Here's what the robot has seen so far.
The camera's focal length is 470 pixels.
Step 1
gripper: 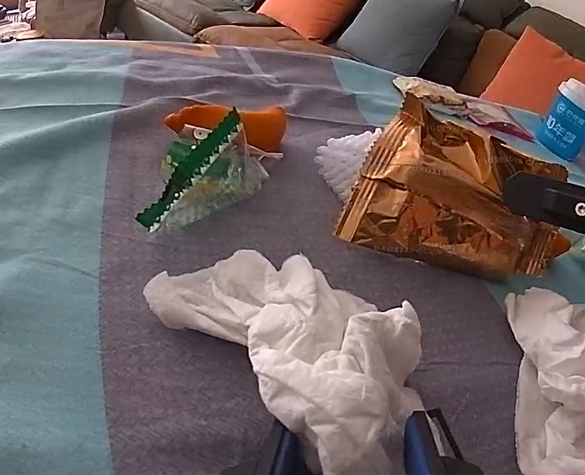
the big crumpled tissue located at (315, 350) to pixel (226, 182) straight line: 94 millimetres
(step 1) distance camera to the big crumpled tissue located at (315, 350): 124 millimetres
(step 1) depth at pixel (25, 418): 107 millimetres
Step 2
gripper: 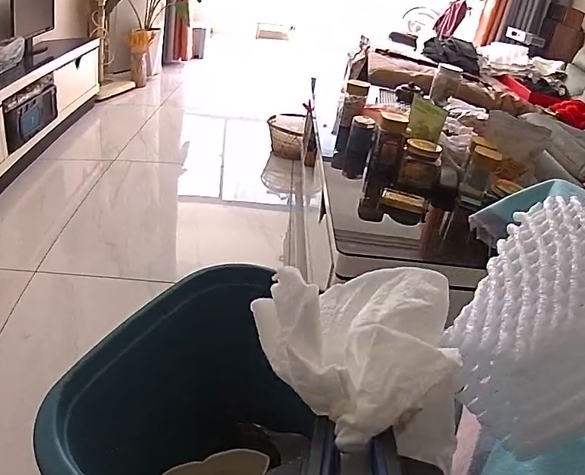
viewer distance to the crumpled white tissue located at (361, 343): 119 millimetres
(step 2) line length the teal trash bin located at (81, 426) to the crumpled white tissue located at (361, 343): 169 millimetres
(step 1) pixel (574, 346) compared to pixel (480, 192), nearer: Pixel (574, 346)
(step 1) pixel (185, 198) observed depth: 175 millimetres
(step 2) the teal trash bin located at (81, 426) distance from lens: 208 millimetres
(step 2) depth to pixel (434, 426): 104 millimetres
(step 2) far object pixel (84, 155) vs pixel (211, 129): Pixel (211, 129)
